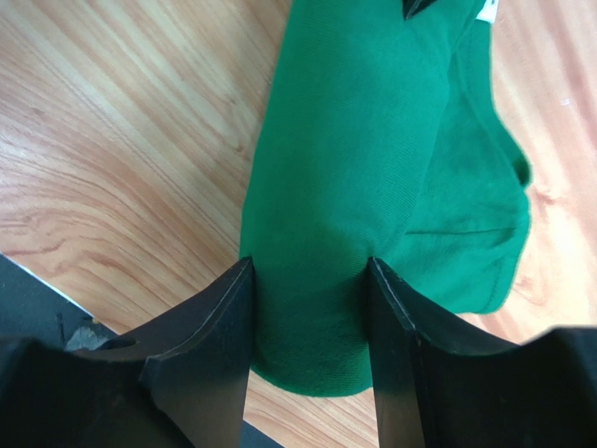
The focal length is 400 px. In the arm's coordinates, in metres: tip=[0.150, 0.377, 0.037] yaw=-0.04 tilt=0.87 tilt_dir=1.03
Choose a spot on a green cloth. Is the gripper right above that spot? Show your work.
Green cloth: at (390, 175)
Going straight down, the gripper lands at: (308, 268)
Offset right in the image ≈ 0.031 m
Offset up in the image ≈ 0.034 m
Image right, in the arm's axes = (cos(yaw), sin(yaw)) = (cos(-0.04), sin(-0.04)) = (0.999, -0.040)
Image up, in the arm's axes = (-sin(yaw), cos(yaw)) = (0.040, 0.999)
Move = offset right × image right + offset up × image up = 0.031 × (0.999, -0.040) + 0.034 × (0.040, 0.999) = (0.032, 0.033) m
New position = tip + move = (0.150, 0.377) + (0.032, 0.033) = (0.182, 0.410) m
Distance to move = √(0.032² + 0.033²) = 0.046 m
Lined up (within 0.02 m)? 0.046 ≥ 0.02, so no
